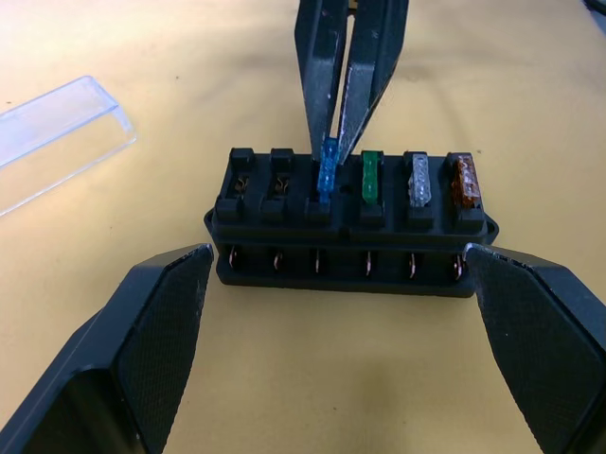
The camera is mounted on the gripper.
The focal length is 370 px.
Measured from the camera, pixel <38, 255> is 0.151 m away.
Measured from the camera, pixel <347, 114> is 0.111 m away.
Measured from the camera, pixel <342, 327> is 0.127 m away.
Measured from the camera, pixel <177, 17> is 0.252 m away.
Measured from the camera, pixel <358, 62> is 0.108 m away.
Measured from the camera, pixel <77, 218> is 0.161 m away.
